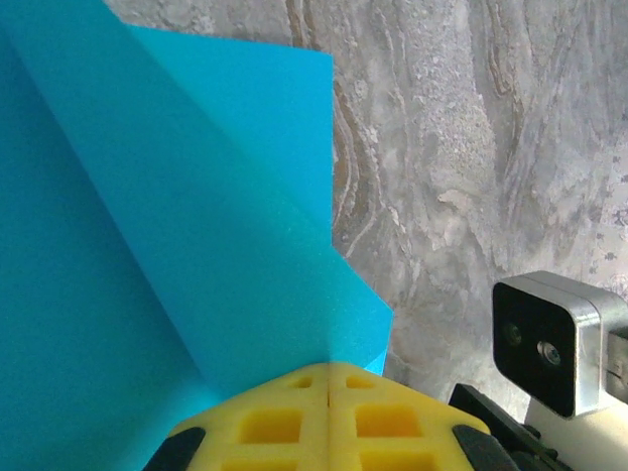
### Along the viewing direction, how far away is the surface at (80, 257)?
6.4 centimetres

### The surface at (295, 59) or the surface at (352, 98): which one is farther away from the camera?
the surface at (352, 98)

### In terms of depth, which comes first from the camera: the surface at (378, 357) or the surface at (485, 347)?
the surface at (378, 357)

